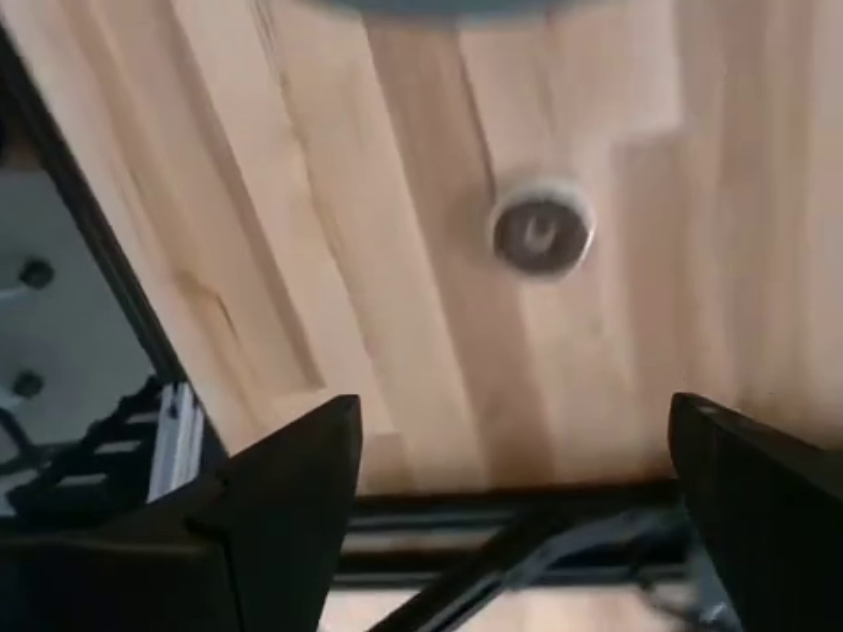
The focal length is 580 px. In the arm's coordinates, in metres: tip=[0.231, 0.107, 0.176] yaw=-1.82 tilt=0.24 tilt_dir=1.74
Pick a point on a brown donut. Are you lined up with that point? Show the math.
Brown donut: pixel (541, 233)
Spot straight below the gripper: (577, 188)
Error right in the picture: about -0.015 m
Error up in the picture: about -0.019 m
Picture right, in the arm's axes = (cos(yaw), sin(yaw)) = (cos(-1.82), sin(-1.82)) = (-0.247, -0.969)
Picture up, in the arm's axes = (-sin(yaw), cos(yaw)) = (0.969, -0.247)
Move = error right * picture right + error up * picture up = -0.015 * (-0.247, -0.969) + (-0.019) * (0.969, -0.247) = (-0.015, 0.019) m
Target = tip + move = (0.231, 0.107) + (-0.015, 0.019) = (0.216, 0.126) m
Distance to move = sqrt((-0.015)^2 + 0.019^2) = 0.024 m
Lined up (within 0.02 m)? 0.024 >= 0.02, so no
